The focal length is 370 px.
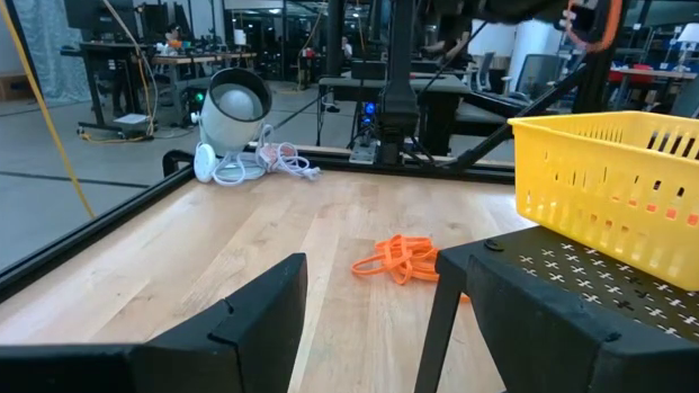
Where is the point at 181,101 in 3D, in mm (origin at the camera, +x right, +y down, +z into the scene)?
(-2196, -1238, 4802)

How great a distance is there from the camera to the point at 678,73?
14.250ft

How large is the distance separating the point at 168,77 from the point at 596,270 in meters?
5.382

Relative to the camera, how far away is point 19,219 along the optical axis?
231.2cm

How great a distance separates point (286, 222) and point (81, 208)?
102.93 inches

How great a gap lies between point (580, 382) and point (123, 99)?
5392 millimetres

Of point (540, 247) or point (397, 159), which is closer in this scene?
point (540, 247)

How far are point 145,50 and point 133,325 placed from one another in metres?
4.835

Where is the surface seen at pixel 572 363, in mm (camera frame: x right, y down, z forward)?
(39, 29, 62)

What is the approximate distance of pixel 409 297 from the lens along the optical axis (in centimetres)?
38.5

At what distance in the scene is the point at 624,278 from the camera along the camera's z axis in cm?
16.1

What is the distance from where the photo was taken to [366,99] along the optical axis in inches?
45.50

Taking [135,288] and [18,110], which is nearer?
[135,288]

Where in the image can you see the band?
(589, 18)

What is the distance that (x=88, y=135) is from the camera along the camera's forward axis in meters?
4.152

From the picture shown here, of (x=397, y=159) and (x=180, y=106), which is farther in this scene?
(x=180, y=106)

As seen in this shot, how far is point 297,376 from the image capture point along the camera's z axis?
285mm

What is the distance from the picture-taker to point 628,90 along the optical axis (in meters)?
5.008
